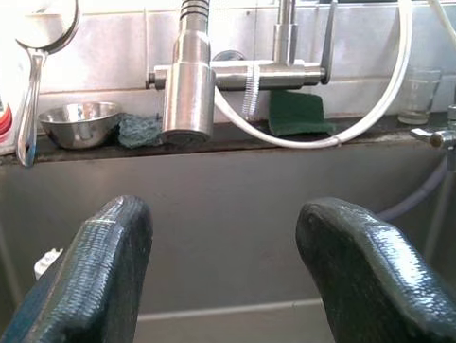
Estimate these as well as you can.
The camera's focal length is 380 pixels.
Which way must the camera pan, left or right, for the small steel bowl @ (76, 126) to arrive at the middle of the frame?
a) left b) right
a

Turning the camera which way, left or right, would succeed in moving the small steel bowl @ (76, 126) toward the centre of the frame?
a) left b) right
a

